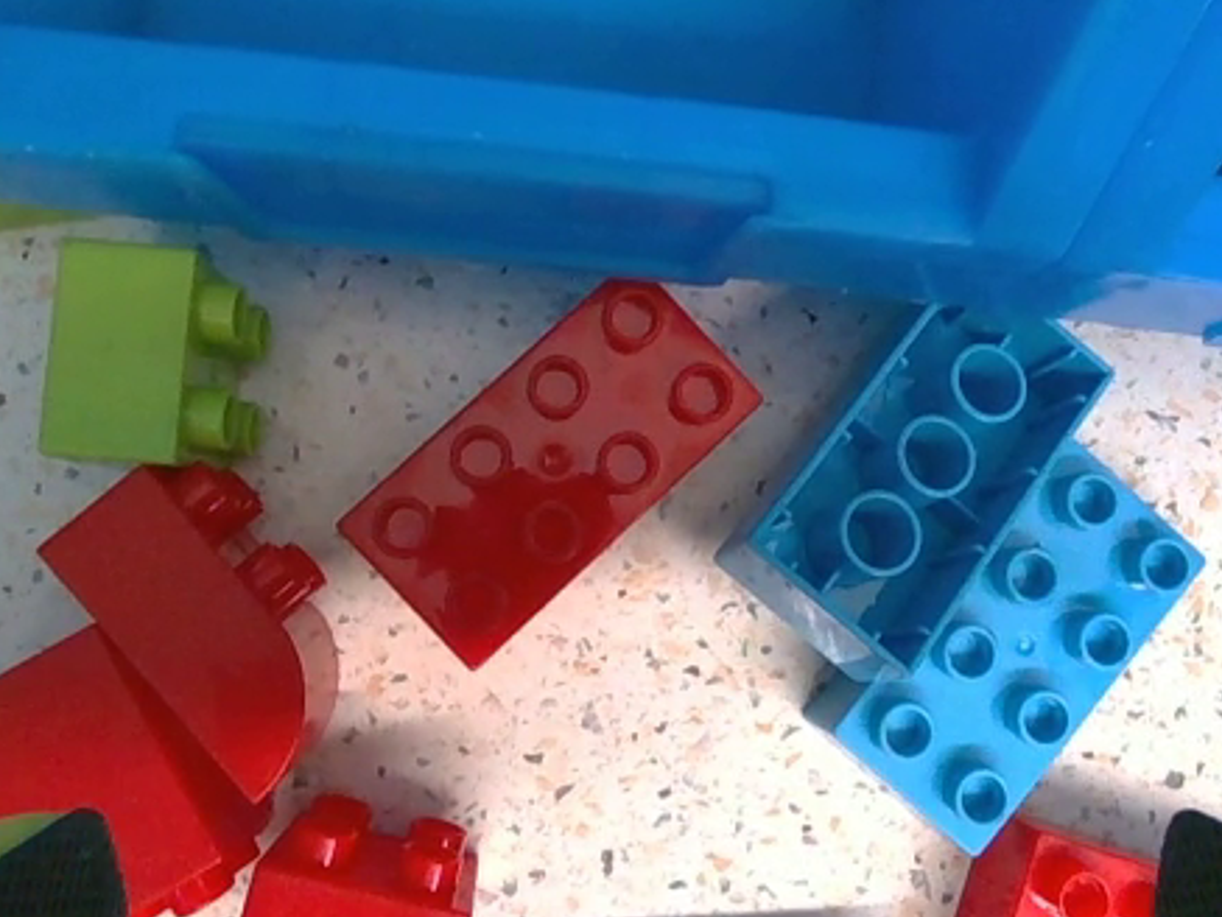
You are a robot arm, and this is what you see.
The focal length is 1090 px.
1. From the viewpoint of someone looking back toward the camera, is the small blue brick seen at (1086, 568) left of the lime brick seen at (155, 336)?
yes
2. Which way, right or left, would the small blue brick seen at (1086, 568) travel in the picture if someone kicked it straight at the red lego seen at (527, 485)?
left
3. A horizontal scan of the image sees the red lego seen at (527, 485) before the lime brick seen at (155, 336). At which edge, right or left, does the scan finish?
left
